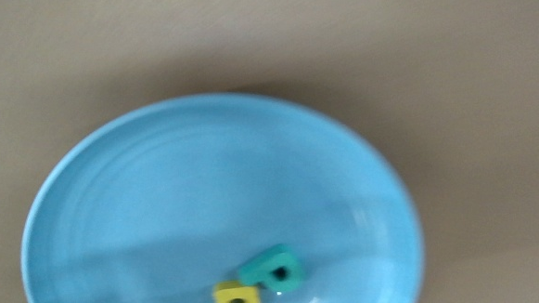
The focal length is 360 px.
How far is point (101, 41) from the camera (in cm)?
15.2
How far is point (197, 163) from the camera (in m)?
0.17
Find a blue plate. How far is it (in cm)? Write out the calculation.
Location: (178, 181)
Opposite edges: (21, 257), (423, 257)
Size in the image = 423 − 21 = 402 px
Actual size ≈ 19.1 cm
Depth = focal length × actual size ÷ size in the image = 360 × 19.1 ÷ 402 = 17.1 cm
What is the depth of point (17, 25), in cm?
14.8
